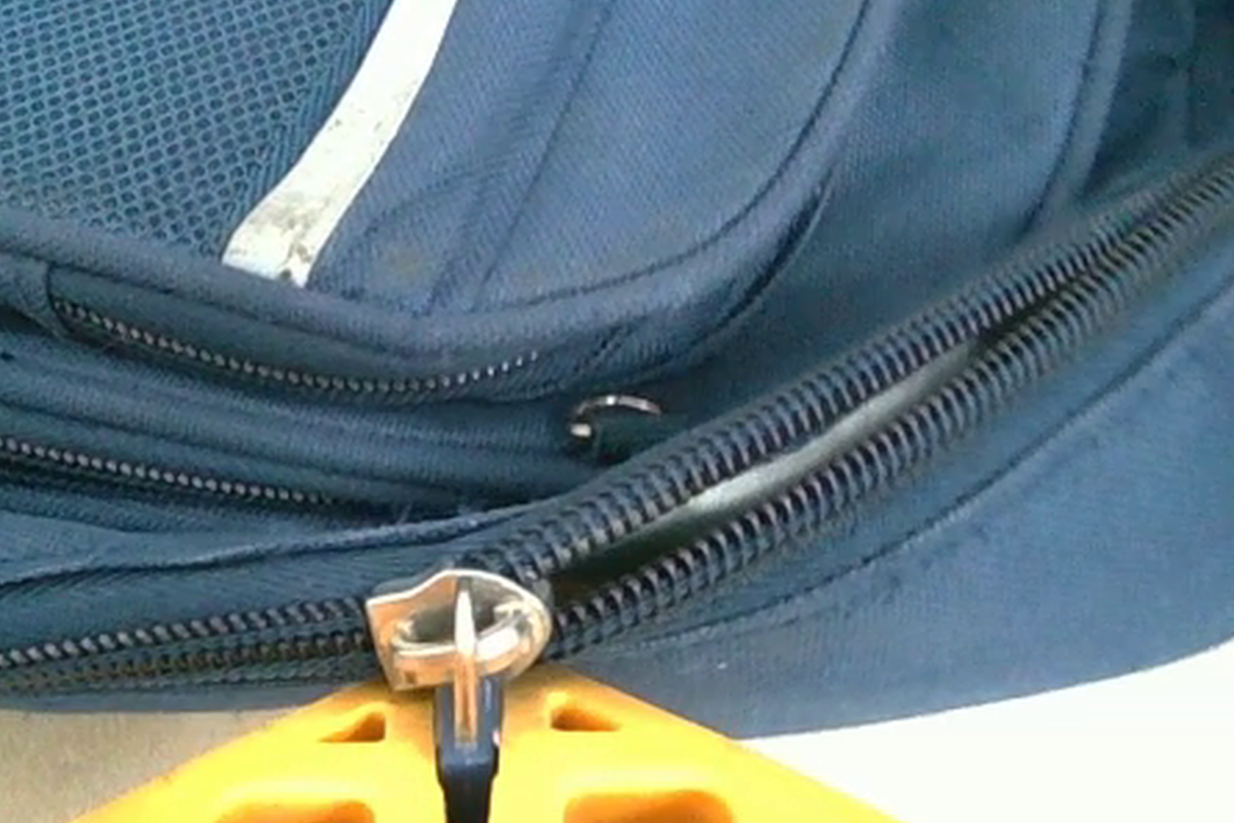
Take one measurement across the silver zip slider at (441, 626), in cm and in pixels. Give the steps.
Real span: about 1.1 cm
Edge pixels: (389, 587), (508, 677)
Span in the image = sqrt((508 - 389)^2 + (677 - 587)^2) = 149 px
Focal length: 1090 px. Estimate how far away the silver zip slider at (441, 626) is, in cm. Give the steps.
Depth = focal length * real span / span in the image = 1090 * 1.1 / 149 = 8.0 cm
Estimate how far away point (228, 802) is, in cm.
7.0
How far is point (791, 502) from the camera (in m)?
0.089
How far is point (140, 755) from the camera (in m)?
0.156
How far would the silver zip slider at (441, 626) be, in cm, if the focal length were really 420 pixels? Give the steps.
Depth = focal length * real span / span in the image = 420 * 1.1 / 149 = 3.1 cm
